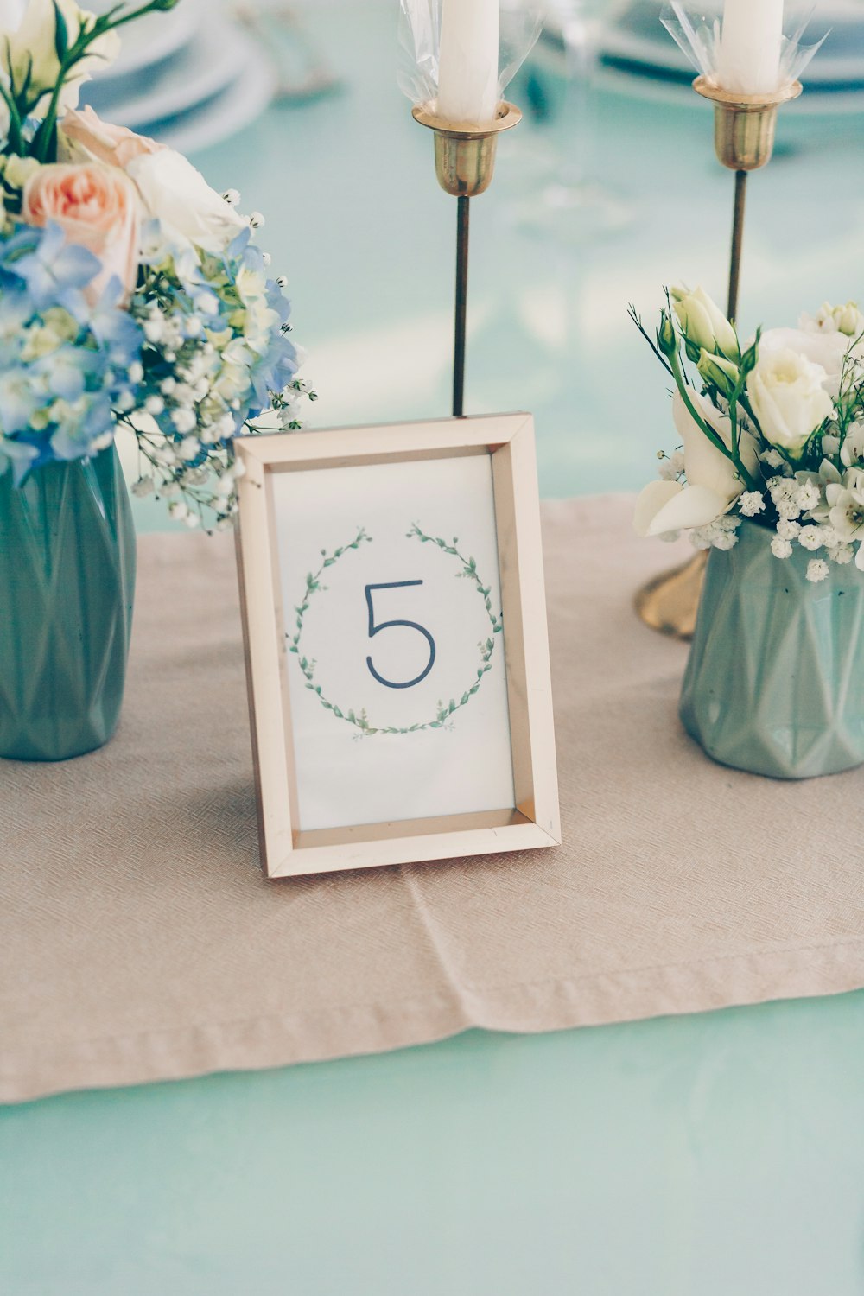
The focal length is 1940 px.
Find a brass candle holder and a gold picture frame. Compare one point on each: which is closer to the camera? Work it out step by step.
Brass candle holder: at (741, 158), depth ≈ 82.8 cm
Gold picture frame: at (516, 619), depth ≈ 75.2 cm
Depths: 75.2 < 82.8
Closer to the camera: gold picture frame
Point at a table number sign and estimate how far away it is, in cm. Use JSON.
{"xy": [397, 644], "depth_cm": 75.2}
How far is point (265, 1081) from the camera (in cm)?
70.5
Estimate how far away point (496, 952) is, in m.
0.729
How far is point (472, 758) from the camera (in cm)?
76.1
